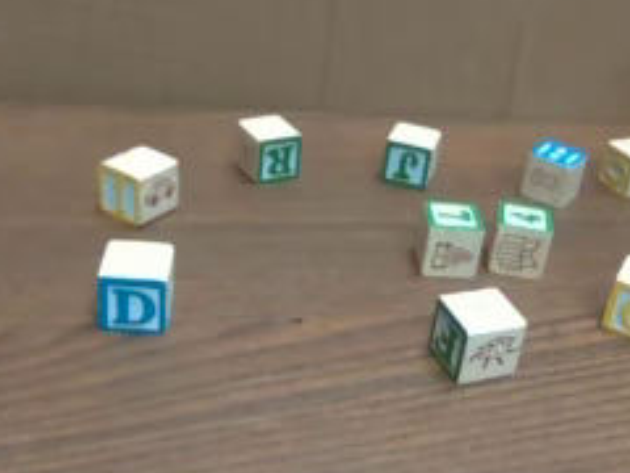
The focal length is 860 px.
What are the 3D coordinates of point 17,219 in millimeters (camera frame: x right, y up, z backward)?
(-157, 9, -466)

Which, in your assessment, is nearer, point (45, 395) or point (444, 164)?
point (45, 395)

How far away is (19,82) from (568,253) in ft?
1.254

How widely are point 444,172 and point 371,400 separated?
0.243 metres

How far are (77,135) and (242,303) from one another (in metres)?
0.208

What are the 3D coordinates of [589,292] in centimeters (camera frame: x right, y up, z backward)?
(15.1, -3.1, -45.7)

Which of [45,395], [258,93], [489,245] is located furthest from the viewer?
[258,93]

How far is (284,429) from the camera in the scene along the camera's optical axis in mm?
346

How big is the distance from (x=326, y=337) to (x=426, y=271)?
0.081 metres

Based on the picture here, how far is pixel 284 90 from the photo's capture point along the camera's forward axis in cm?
63.0

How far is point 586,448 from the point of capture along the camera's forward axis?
351 mm

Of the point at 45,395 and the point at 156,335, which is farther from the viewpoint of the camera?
the point at 156,335

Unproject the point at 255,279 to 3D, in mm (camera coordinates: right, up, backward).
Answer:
(-29, -22, -437)

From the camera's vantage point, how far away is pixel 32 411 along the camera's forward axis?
34.4 centimetres

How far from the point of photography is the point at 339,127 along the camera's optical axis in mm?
618

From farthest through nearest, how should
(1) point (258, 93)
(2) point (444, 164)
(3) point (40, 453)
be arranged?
(1) point (258, 93) → (2) point (444, 164) → (3) point (40, 453)

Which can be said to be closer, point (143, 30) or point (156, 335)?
point (156, 335)

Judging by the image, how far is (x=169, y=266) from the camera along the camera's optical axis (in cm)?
38.6

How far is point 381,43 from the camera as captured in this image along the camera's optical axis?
62.4 centimetres

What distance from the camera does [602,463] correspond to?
342mm

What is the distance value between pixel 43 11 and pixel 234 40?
0.414 feet

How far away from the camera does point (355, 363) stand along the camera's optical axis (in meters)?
0.385

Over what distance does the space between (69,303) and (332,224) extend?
0.156 meters
